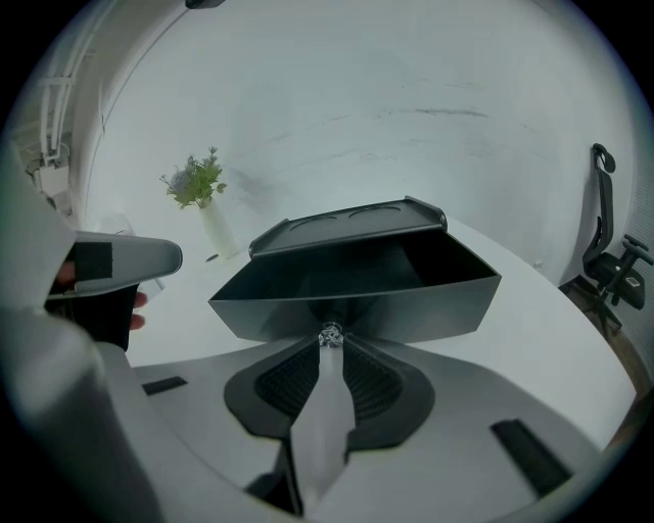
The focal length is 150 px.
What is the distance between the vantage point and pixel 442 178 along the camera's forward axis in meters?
0.37

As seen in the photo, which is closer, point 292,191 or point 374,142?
point 374,142

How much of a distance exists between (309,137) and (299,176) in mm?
114

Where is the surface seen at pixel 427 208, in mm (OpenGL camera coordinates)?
(113, 59, -158)

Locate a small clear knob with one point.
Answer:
[331, 336]

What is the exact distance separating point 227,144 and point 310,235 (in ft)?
1.64

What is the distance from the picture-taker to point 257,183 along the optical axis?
0.44 meters

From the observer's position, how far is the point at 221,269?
0.38m

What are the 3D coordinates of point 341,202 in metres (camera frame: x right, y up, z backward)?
(0.035, 0.171, -0.444)

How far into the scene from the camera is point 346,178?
0.41 metres

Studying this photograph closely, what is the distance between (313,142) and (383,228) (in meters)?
0.38

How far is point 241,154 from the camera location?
0.39m

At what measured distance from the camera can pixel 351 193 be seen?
428 mm

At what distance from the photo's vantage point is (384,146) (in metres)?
0.35

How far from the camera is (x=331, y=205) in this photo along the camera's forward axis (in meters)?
0.45

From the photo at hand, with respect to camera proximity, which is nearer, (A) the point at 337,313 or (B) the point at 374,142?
(A) the point at 337,313

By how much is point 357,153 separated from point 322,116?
142 millimetres
